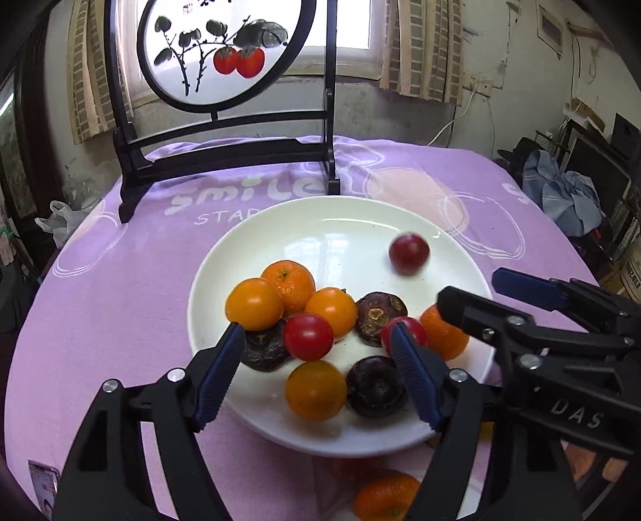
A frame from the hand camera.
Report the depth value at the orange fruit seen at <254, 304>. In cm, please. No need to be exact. 14 centimetres.
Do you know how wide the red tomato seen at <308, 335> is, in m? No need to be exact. 0.03 metres.
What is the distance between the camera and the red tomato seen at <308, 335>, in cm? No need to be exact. 14 centimetres.
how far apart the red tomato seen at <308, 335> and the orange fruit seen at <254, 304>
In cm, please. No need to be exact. 4 centimetres.
